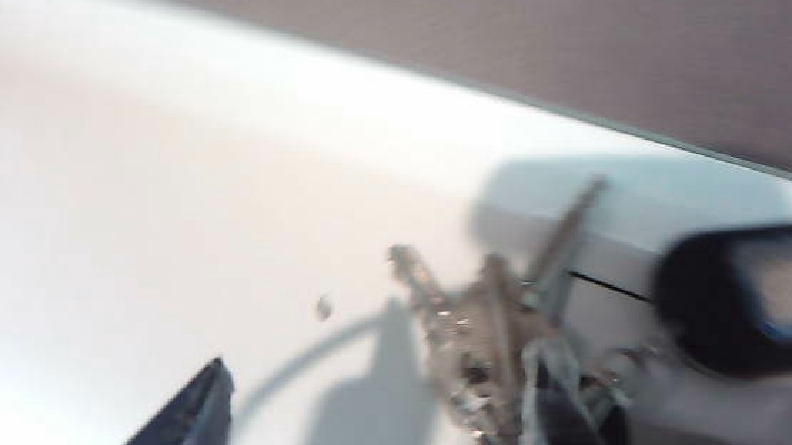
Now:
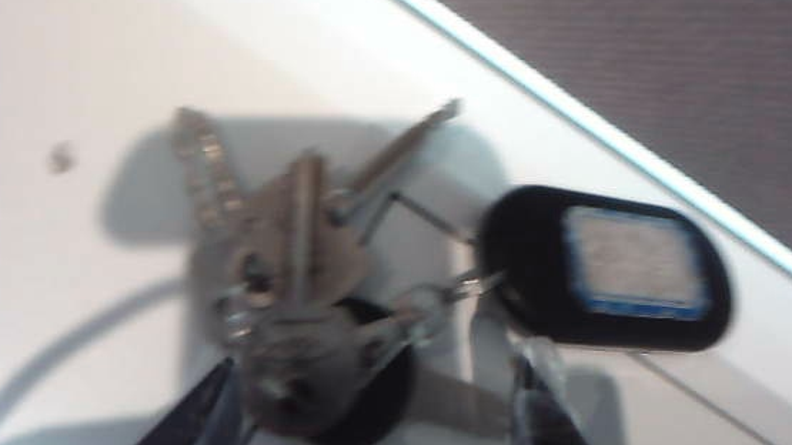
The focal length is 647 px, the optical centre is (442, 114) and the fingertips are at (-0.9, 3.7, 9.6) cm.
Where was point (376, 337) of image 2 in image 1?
[587, 400]
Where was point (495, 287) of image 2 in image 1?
[681, 340]
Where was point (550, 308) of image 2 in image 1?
[737, 349]
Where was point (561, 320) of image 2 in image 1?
[752, 357]
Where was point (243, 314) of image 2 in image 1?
[472, 403]
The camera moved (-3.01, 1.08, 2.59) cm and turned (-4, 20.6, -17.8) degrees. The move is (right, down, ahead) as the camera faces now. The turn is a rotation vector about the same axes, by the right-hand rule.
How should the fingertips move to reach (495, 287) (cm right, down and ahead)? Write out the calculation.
In image 1: (681, 340)
Lens distortion: small
With the camera's turn undone = (681, 340) rotated by (4, -20.6, 17.8) degrees = (372, 305)
Shift in x = 372 - 495 = -123 px
Pixels from centre = 372 - 442 = -70 px
Depth = (focal length * move right - pixels from centre * move ahead) / shift = (647 * (-3.01) - (-70) * 2.59) / (-123) = (-1947.47 - (-181.3)) / (-123) = -1766.17 / (-123) = 14.4 cm
Right of the camera = (x - centre x) * depth / focal length = (495 - 442) * 14.4 / 647 = 1.2 cm
Down from the camera = (y - centre y) * depth / focal length = (287 - 114) * 14.4 / 647 = 3.9 cm
From the fingertips = (right, down, depth) - fingertips = (1.2, 3.9, 14.4) - (-0.9, 3.7, 9.6) = (2.1, 0.2, 4.8) cm
Between the fingers? no
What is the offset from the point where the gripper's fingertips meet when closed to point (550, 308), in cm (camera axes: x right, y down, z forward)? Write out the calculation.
In image 1: (737, 349)
Lens distortion: small
With the camera's turn undone = (737, 349) rotated by (4, -20.6, 17.8) degrees = (417, 322)
Shift in x = 417 - 550 = -133 px
Pixels from centre = 417 - 442 = -25 px
Depth = (focal length * move right - pixels from centre * move ahead) / shift = (647 * (-3.01) - (-25) * 2.59) / (-133) = (-1947.47 - (-64.75)) / (-133) = -1882.72 / (-133) = 14.2 cm
Right of the camera = (x - centre x) * depth / focal length = (550 - 442) * 14.2 / 647 = 2.4 cm
Down from the camera = (y - centre y) * depth / focal length = (308 - 114) * 14.2 / 647 = 4.3 cm
From the fingertips = (right, down, depth) - fingertips = (2.4, 4.3, 14.2) - (-0.9, 3.7, 9.6) = (3.3, 0.6, 4.6) cm
Between the fingers? no
